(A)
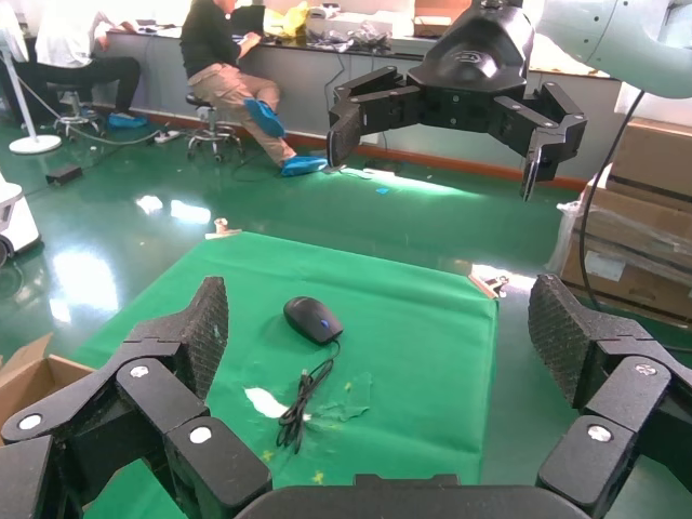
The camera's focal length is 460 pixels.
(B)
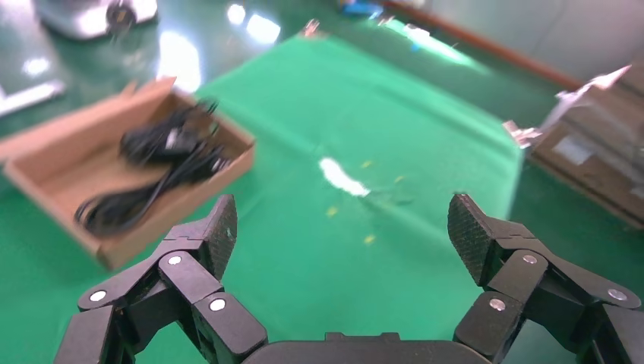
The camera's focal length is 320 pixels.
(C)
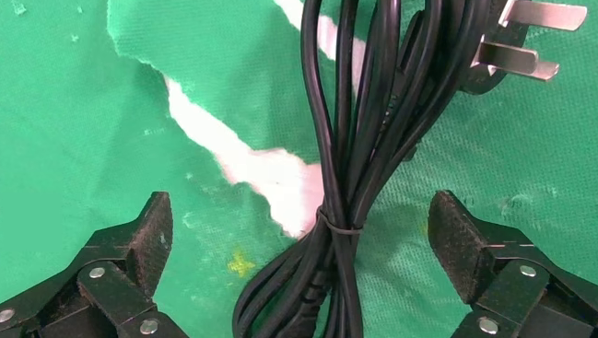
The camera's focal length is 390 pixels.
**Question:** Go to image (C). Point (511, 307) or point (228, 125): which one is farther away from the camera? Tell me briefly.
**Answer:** It's point (228, 125).

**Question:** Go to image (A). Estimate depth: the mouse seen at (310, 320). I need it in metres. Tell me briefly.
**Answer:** 0.654 meters, roughly.

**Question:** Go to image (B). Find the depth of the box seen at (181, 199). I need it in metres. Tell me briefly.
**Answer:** The camera is 0.353 meters from the box seen at (181, 199).

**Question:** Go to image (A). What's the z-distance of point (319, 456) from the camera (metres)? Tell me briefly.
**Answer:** Somewhere near 0.503 meters.

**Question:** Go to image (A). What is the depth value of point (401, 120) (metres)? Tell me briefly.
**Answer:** 0.309 meters, roughly.

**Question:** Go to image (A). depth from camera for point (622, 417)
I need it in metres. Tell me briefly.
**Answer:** Estimated at 0.090 meters.

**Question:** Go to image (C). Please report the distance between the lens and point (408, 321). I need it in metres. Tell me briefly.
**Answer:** Its depth is about 0.227 meters.

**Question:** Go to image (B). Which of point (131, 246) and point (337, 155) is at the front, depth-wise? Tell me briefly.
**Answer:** Should be point (131, 246).

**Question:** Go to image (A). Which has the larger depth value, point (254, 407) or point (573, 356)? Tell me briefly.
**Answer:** Probably point (254, 407).

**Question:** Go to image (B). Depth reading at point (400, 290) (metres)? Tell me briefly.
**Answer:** About 0.375 meters.

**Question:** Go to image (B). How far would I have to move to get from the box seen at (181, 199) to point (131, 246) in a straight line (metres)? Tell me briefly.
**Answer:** Roughly 0.066 meters.

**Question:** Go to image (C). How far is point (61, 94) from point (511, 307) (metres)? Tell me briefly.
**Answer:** About 0.219 meters.

